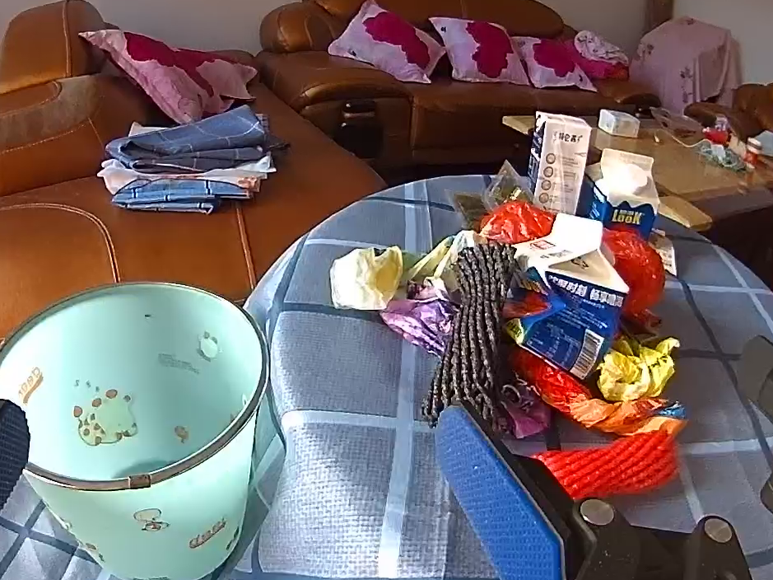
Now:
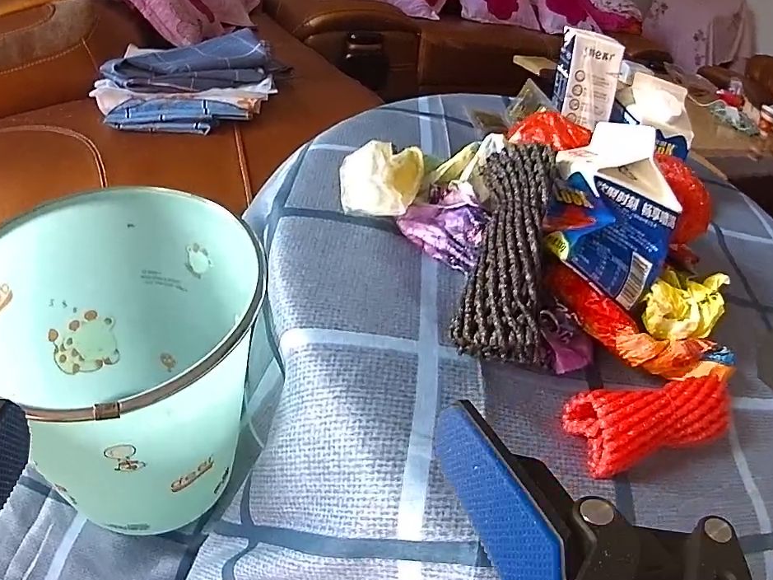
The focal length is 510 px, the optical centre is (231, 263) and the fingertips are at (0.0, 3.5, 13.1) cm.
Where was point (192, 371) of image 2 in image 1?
[208, 448]
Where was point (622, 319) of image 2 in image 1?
[576, 388]
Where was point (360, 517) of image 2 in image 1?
[348, 561]
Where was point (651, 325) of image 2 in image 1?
[605, 389]
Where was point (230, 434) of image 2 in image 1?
[239, 499]
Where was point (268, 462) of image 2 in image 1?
[273, 520]
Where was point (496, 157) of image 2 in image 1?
[465, 255]
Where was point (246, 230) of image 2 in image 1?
[250, 322]
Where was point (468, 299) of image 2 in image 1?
[436, 383]
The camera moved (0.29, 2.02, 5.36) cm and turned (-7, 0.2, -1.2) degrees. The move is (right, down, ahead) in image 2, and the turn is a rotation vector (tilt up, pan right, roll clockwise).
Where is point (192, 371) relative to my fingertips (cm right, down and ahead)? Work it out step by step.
Same point in image 1: (208, 448)
Lens distortion: small
Without the rotation = (208, 448) rotated by (7, -0.2, 1.2) degrees = (204, 380)
Parallax in x = 204 - 192 = 12 px
Pixels from centre = 204 - 231 = -27 px
Depth = (focal length × move right - pixels from centre × move ahead) / parallax = (510 × 0.29 - (-27) × 5.36) / 12 = (147.9 - (-144.72)) / 12 = 292.62 / 12 = 24.4 cm
Right of the camera = (x - centre x) × depth / focal length = (192 - 231) × 24.4 / 510 = -1.9 cm
Down from the camera = (y - centre y) × depth / focal length = (371 - 263) × 24.4 / 510 = 5.2 cm
From the fingertips = (right, down, depth) - fingertips = (-1.9, 5.2, 24.4) - (0.0, 3.5, 13.1) = (-1.9, 1.7, 11.3) cm
Between the fingers? no
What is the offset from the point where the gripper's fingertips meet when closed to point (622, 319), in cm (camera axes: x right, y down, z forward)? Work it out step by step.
Same point in image 1: (576, 388)
Lens distortion: too large to triangulate
Depth by eye ≈ 21.1 cm
Right of the camera ≈ 20.8 cm
Down from the camera ≈ 3.0 cm
From the fingertips = (right, down, depth) - fingertips = (20.8, 3.0, 21.1) - (0.0, 3.5, 13.1) = (20.8, -0.5, 8.0) cm
Between the fingers? no
